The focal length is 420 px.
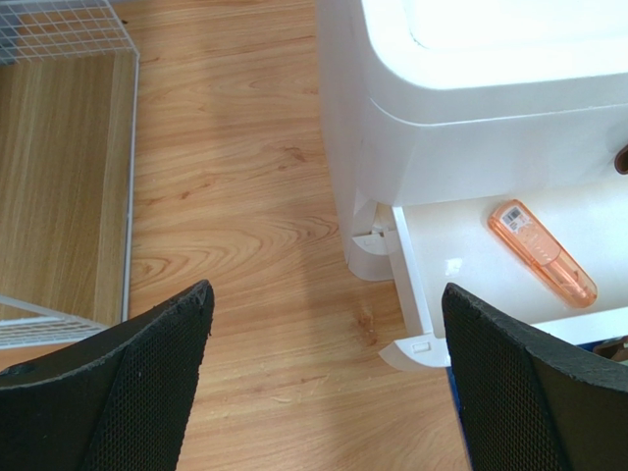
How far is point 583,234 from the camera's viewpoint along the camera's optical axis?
289 mm

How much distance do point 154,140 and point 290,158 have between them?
0.459 feet

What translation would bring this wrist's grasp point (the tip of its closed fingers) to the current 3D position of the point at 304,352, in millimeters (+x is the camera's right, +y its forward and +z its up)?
(-12, 204, -78)

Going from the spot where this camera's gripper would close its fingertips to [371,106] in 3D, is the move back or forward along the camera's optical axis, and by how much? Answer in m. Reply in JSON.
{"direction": "forward", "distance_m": 0.019}

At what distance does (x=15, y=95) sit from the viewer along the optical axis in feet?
1.462

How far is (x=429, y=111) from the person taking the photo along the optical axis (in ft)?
0.508

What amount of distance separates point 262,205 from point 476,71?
28.0 cm

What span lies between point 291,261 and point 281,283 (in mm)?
22

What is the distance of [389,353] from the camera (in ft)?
0.743

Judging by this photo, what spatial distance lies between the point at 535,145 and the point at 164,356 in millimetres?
171

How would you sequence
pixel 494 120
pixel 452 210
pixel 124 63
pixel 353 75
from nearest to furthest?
pixel 494 120 → pixel 353 75 → pixel 452 210 → pixel 124 63

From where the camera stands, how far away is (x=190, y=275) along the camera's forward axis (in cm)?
38.1

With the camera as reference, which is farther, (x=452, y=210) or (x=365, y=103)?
(x=452, y=210)

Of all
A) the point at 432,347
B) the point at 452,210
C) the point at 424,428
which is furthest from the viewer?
the point at 424,428

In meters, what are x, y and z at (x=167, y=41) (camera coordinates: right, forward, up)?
(-0.164, 0.480, 0.217)

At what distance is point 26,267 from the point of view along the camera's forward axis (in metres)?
0.377

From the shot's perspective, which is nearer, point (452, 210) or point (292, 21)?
point (452, 210)

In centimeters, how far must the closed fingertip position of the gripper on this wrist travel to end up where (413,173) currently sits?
8.1

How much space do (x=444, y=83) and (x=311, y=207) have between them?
0.860 feet

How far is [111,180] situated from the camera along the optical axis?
0.406 m

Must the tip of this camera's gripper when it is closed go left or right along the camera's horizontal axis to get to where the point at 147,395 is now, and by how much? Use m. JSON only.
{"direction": "left", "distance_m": 0.043}

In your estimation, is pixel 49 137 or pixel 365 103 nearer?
pixel 365 103

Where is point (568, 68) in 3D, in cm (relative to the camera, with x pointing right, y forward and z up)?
(9.0, 14.5, 5.9)

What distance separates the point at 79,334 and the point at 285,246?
0.181m

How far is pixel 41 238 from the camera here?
38.6 centimetres

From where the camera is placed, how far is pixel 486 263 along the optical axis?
28.4 centimetres

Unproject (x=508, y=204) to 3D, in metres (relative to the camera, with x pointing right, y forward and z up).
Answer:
(0.133, 0.283, 0.021)
